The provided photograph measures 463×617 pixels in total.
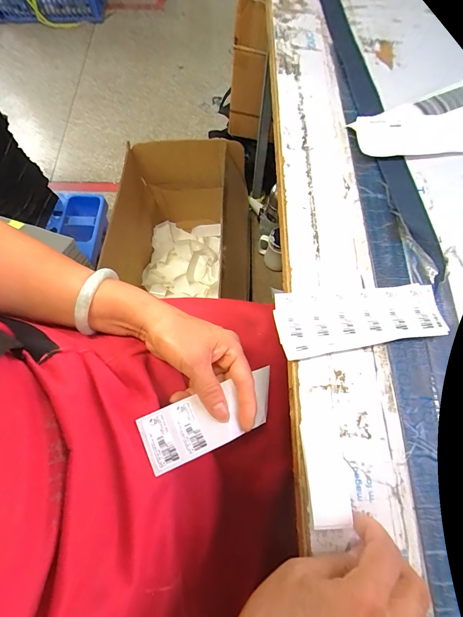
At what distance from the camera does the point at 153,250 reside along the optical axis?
1.182m

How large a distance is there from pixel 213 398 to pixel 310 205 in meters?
0.246

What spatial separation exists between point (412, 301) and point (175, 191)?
90.5 centimetres

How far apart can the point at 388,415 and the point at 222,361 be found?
0.518 ft

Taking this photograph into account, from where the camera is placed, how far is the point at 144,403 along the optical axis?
11.41 inches

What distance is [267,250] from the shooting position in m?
0.973

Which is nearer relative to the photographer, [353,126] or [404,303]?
[404,303]

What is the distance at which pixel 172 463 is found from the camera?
0.261 m

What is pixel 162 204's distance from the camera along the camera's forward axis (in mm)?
1131

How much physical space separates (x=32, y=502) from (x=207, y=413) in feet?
0.473

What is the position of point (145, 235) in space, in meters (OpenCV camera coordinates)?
(-0.309, -0.265, 1.143)

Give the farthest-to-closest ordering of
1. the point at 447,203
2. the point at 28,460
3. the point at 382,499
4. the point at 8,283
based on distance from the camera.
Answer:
the point at 447,203, the point at 8,283, the point at 382,499, the point at 28,460

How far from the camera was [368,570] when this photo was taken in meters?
0.192

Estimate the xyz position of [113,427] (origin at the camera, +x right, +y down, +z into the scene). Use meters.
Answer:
(-0.098, 0.098, 0.263)

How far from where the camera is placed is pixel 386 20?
54.5 cm

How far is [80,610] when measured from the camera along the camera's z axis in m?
0.181

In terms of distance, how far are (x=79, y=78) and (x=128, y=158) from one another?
3.454ft

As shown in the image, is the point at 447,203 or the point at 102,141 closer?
the point at 447,203

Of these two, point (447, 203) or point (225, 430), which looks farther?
point (447, 203)

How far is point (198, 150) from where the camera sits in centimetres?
88.8

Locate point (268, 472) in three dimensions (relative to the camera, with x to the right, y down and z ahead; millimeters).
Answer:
(43, 191, 369)

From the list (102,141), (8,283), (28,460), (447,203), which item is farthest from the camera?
(102,141)

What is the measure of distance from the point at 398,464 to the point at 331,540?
83 millimetres
